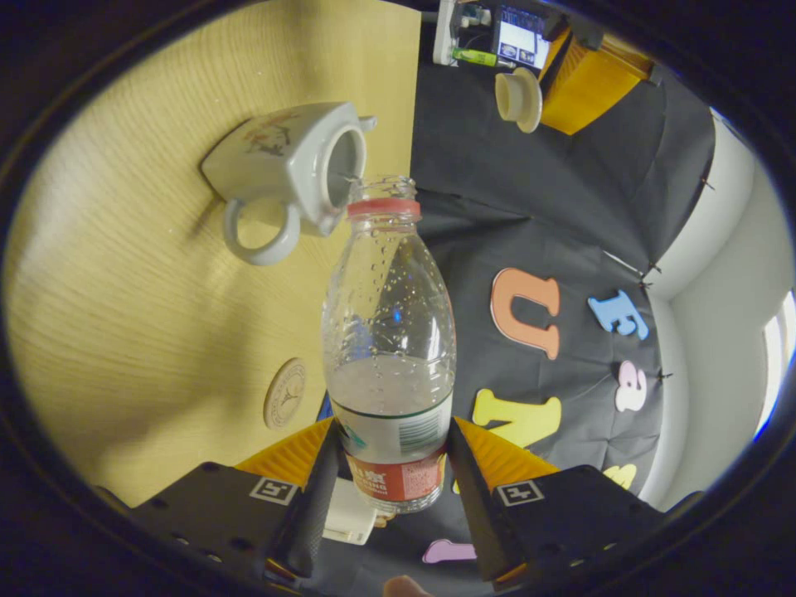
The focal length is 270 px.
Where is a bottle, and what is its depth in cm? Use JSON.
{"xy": [390, 347], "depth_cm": 10.5}
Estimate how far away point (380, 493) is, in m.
0.126
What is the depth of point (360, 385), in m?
0.108
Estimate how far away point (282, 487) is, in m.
0.071
